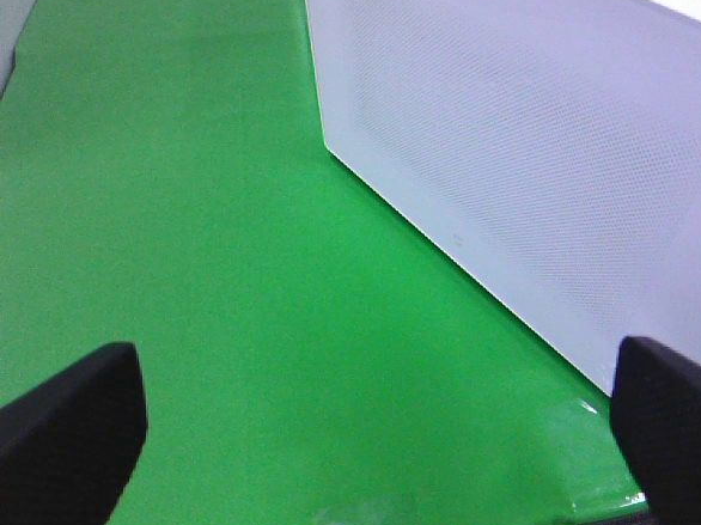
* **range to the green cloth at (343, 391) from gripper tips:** 11.2 in
